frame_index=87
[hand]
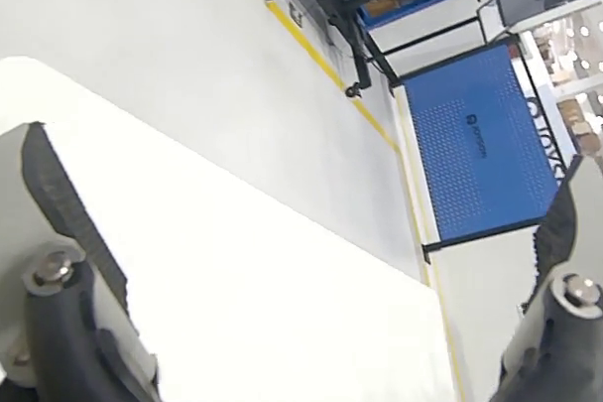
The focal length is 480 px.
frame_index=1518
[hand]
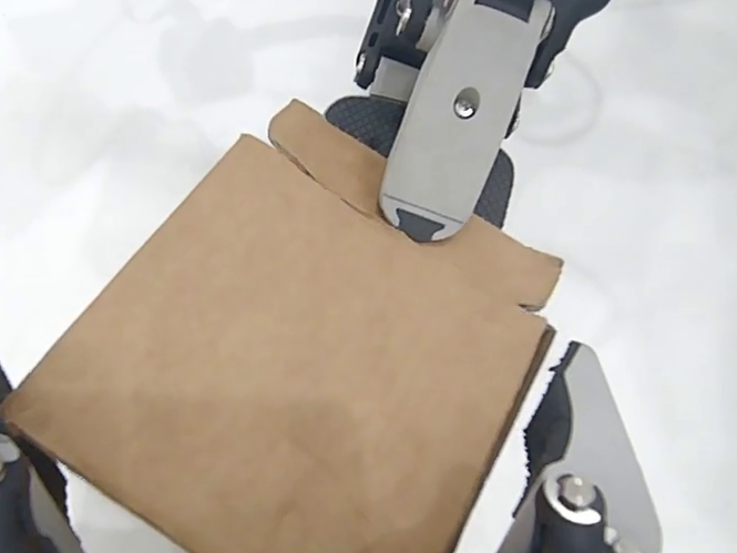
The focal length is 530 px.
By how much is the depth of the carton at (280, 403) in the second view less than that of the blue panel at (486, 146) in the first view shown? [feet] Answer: 12.0 ft
